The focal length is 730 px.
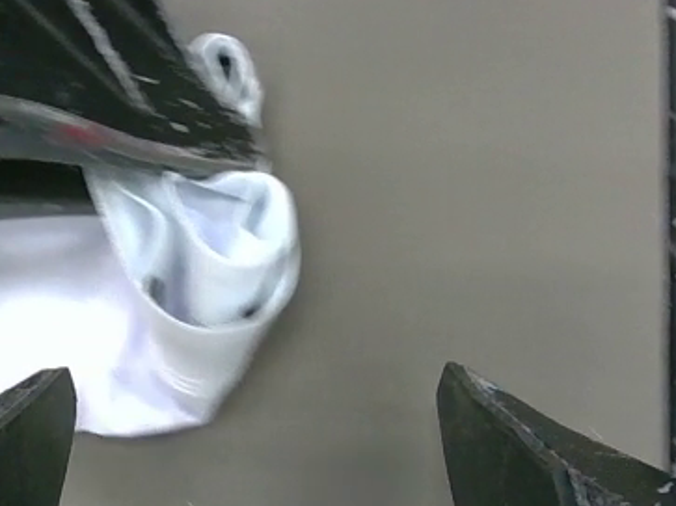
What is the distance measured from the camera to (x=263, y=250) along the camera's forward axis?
0.506 ft

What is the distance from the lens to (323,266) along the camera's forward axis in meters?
0.183

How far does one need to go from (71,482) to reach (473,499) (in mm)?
113

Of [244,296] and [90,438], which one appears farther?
[90,438]

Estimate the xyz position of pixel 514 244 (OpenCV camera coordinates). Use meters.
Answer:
(0.040, -0.002, 0.172)

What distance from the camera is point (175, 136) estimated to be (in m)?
0.152

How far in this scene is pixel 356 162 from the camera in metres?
0.189

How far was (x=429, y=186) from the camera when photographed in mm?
181

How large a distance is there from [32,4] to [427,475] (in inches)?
4.92

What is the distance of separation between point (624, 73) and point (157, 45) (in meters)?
0.106

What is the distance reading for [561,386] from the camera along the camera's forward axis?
0.160m

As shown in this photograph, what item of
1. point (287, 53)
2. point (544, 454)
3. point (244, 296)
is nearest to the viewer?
point (544, 454)

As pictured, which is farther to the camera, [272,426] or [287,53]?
[287,53]

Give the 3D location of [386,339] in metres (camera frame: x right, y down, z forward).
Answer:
(0.011, 0.020, 0.173)

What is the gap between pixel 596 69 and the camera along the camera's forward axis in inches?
7.02

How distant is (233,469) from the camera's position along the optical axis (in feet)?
0.570

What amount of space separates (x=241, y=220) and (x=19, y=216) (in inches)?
1.88

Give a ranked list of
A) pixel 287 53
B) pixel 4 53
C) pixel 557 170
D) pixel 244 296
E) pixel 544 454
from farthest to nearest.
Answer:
1. pixel 287 53
2. pixel 557 170
3. pixel 244 296
4. pixel 4 53
5. pixel 544 454

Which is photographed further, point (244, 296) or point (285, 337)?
point (285, 337)

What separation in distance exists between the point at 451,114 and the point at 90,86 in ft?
0.296

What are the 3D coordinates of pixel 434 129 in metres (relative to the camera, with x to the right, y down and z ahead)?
(0.023, -0.030, 0.185)

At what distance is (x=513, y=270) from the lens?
17.0 cm
